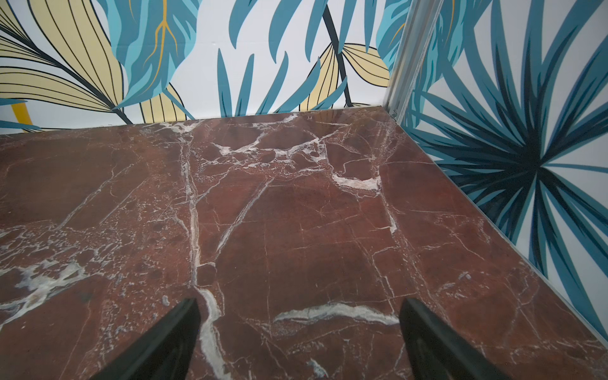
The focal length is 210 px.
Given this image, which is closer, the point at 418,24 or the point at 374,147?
the point at 374,147

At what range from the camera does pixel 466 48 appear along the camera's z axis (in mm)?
315

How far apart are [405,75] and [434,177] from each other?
231mm

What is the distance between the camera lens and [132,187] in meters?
0.271

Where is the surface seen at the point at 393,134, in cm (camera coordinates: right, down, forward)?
(16.4, -8.4, 36.7)

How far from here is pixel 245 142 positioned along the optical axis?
0.343 meters

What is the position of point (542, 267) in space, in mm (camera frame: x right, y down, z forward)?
(296, 92, 258)

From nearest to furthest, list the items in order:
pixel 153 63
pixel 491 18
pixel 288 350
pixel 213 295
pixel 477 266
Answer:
pixel 288 350
pixel 213 295
pixel 477 266
pixel 491 18
pixel 153 63

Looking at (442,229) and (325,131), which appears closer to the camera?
(442,229)

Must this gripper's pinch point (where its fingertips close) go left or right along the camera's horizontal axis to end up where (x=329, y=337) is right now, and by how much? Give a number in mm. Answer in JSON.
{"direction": "right", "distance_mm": 24}

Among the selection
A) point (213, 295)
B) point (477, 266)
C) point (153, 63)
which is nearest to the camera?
point (213, 295)

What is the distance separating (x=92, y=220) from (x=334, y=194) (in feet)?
0.912

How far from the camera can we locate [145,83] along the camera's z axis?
1.204 feet

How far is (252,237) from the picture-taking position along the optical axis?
228 mm

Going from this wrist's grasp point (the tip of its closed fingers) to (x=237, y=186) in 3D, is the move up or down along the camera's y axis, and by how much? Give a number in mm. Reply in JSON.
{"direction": "up", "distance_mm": 51}

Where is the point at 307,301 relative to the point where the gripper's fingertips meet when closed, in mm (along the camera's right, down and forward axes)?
(8, 43, 91)

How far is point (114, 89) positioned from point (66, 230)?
0.250m

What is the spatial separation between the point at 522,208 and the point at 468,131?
12.3cm

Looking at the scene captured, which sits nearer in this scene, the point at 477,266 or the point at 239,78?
the point at 477,266

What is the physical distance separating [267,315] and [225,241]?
0.269ft

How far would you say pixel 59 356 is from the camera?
15.7 cm

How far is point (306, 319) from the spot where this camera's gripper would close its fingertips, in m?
0.097

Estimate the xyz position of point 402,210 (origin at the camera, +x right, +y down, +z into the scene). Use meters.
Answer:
(0.126, 0.027, 0.257)

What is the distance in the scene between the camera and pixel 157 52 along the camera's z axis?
0.345 m

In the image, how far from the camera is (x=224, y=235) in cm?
22.9

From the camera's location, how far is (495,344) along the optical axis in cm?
16.8

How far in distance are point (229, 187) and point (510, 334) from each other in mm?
302
